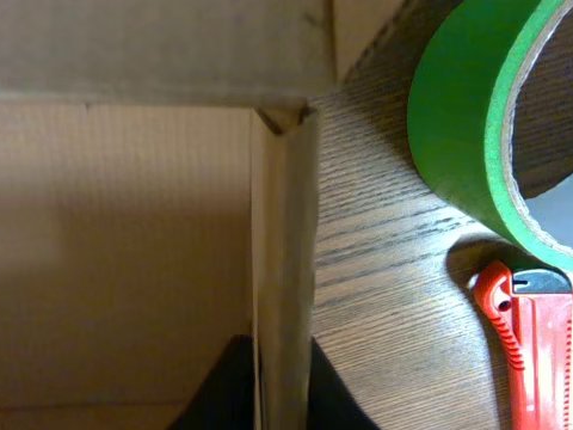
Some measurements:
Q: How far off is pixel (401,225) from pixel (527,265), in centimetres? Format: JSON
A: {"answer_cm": 5.2}
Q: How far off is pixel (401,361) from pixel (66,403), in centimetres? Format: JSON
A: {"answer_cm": 15.2}
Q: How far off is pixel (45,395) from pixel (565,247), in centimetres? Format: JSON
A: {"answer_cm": 20.5}
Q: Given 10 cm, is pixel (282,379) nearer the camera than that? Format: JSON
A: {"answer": true}
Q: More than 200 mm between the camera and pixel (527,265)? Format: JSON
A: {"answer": false}
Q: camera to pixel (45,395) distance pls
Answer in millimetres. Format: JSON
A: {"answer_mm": 166}
